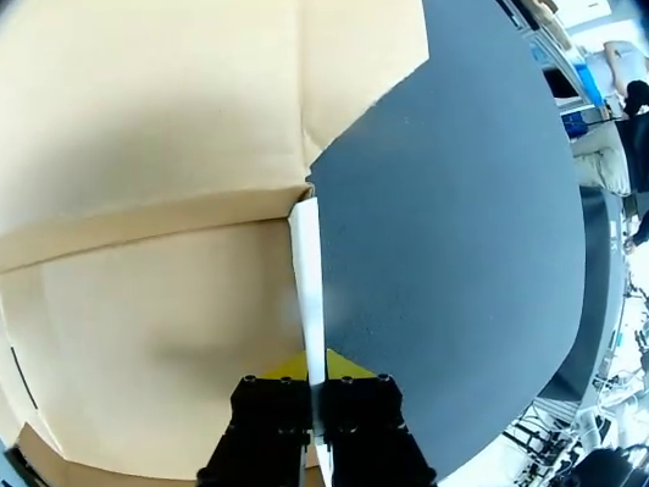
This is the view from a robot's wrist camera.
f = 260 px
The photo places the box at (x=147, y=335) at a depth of 8.7 centimeters.
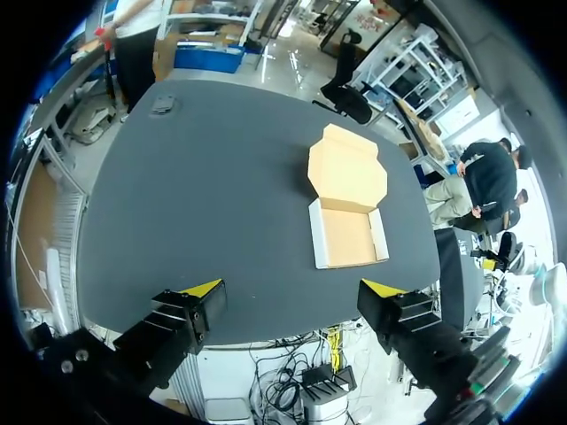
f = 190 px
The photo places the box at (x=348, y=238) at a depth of 44.2 centimeters.
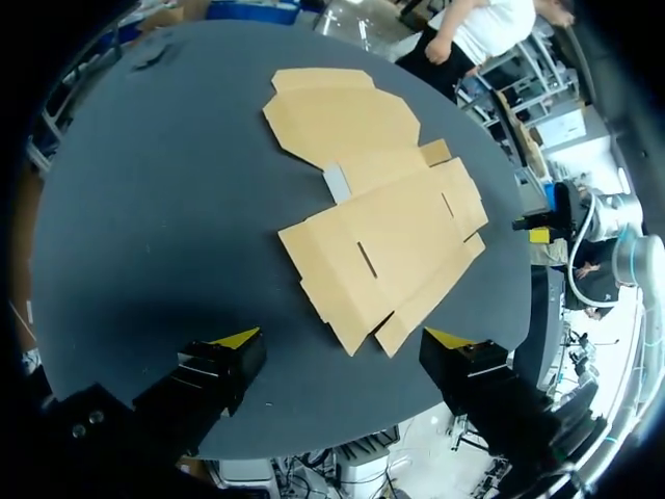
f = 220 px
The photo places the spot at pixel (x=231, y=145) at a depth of 18.9 centimeters.
